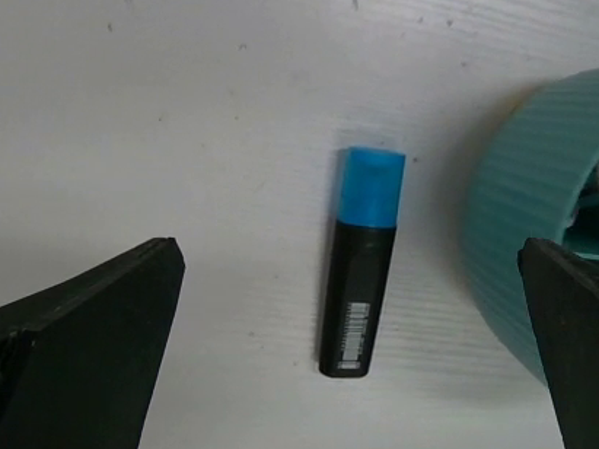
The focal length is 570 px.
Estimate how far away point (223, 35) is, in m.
0.230
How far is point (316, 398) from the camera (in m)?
0.268
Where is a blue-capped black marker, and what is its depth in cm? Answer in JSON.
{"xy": [366, 216], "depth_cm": 24.3}
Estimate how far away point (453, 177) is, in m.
0.267
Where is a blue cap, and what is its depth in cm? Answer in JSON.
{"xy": [373, 172], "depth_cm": 24.2}
